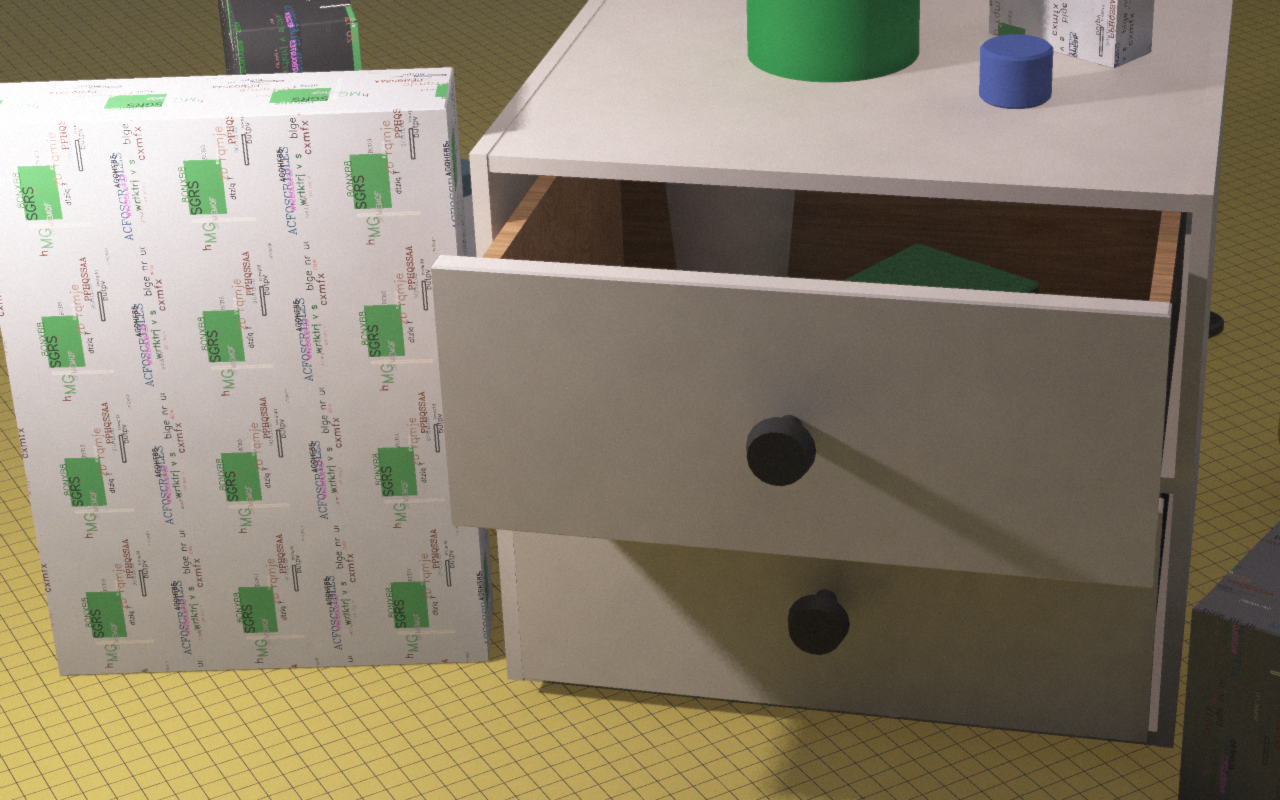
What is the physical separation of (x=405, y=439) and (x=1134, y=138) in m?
0.357

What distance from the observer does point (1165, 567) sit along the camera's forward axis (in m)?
1.270

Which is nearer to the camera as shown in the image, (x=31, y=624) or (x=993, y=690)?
(x=993, y=690)

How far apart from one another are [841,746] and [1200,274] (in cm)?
27.7

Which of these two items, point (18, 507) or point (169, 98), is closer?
point (169, 98)

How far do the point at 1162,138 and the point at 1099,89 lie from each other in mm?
63

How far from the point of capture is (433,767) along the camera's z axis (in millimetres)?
1155

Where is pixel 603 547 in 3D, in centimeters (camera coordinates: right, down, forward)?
(-1.7, 6.7, 115.6)

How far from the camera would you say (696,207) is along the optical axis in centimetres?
119.1

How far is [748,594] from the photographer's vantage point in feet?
3.769

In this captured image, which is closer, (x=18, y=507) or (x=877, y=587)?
(x=877, y=587)

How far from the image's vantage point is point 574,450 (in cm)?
103.8

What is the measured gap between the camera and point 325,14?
1.162 meters

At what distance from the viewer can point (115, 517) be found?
1.193 m

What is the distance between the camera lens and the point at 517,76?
1960mm

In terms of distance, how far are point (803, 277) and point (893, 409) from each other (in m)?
0.286

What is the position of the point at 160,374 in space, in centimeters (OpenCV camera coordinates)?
(-21.9, -1.2, 115.8)
